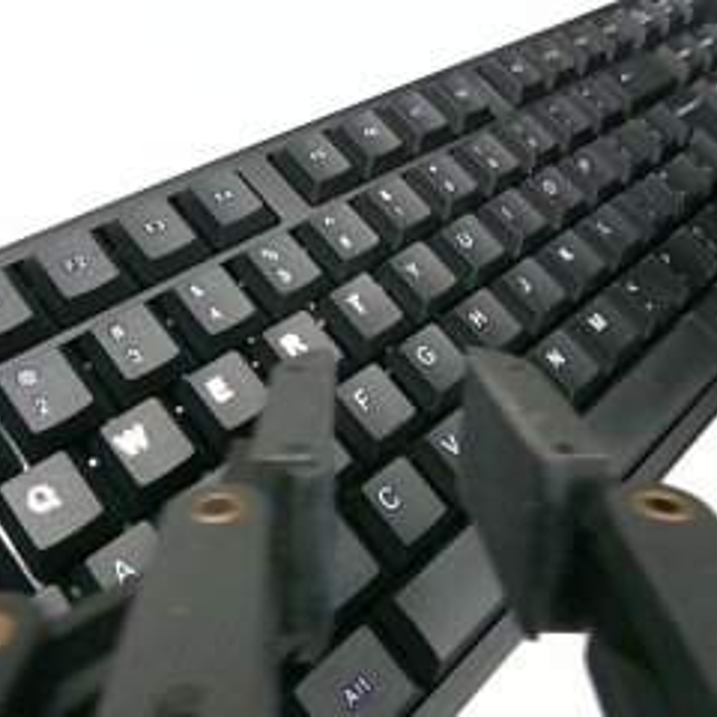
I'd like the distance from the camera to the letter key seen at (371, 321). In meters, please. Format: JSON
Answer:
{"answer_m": 0.146}
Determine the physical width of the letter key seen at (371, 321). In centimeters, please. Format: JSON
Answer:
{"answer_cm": 1.6}
